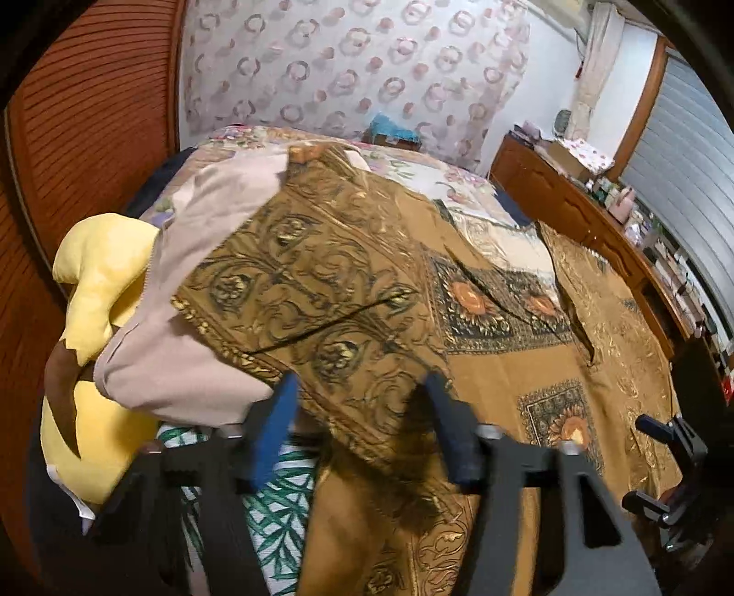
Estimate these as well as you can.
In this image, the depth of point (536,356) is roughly 8 inches.
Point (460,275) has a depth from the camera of 8 inches.
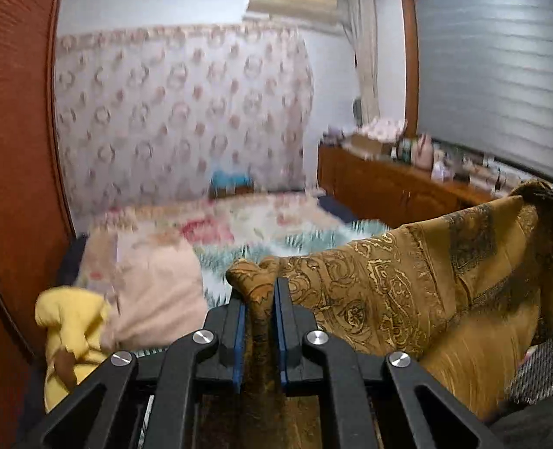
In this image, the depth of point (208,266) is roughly 22 inches.
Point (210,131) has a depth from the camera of 81 inches.
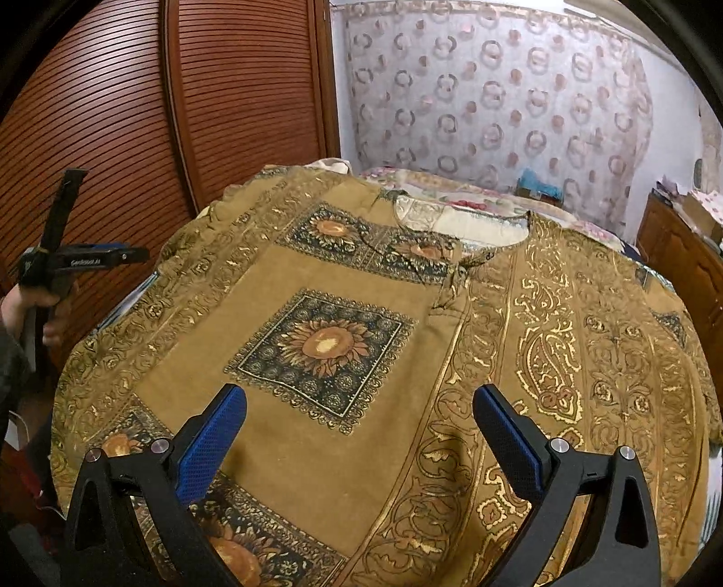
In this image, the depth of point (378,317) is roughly 9 inches.
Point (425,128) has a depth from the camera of 66 inches.
